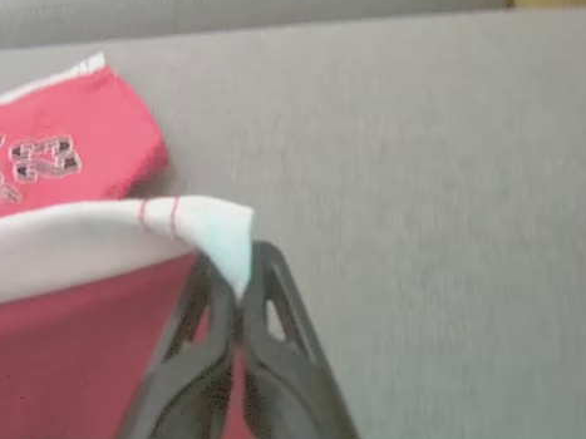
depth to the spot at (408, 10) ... 55.5 cm
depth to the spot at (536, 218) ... 25.3 cm
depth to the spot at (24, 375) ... 15.8 cm
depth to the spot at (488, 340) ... 21.7 cm
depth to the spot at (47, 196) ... 26.9 cm
